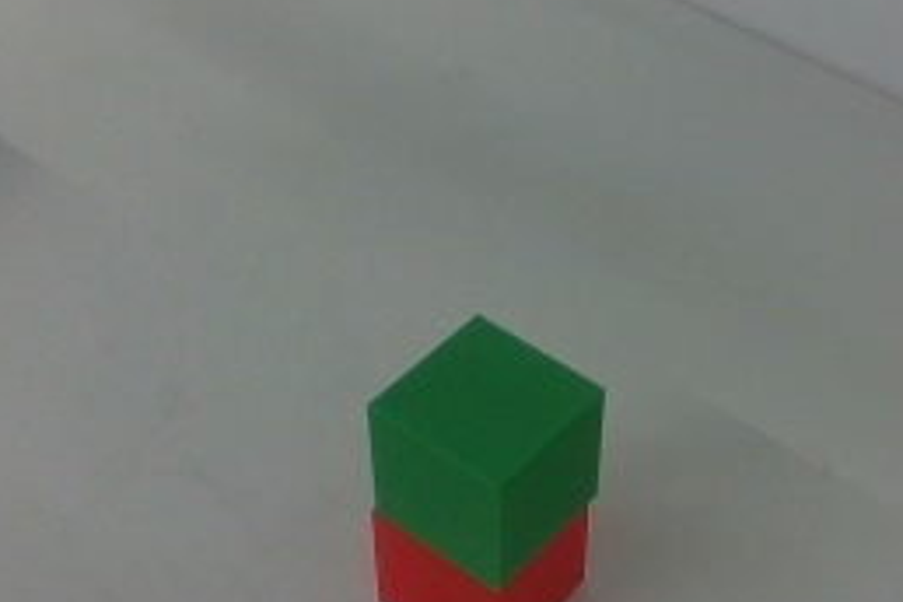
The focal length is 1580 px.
check: width of the green cube < 4 centimetres? no
